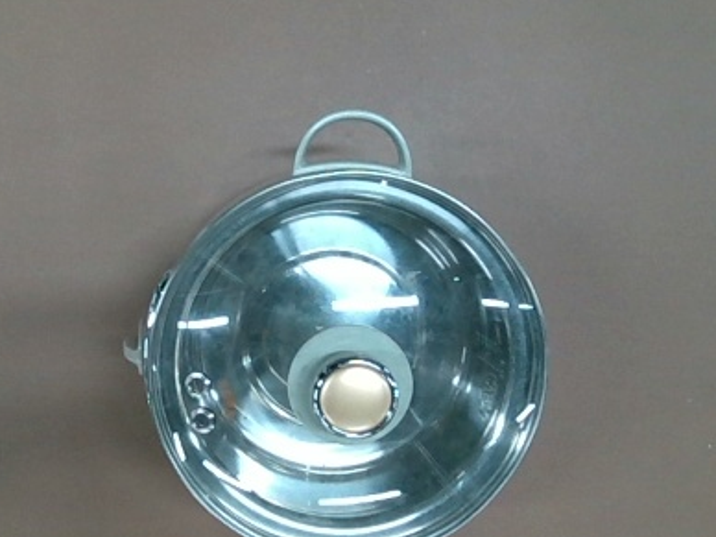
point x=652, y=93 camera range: 57.3 centimetres.
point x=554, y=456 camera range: 59.3 centimetres.
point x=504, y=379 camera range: 46.6 centimetres.
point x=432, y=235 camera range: 46.7 centimetres.
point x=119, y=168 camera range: 53.1 centimetres.
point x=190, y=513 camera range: 56.2 centimetres.
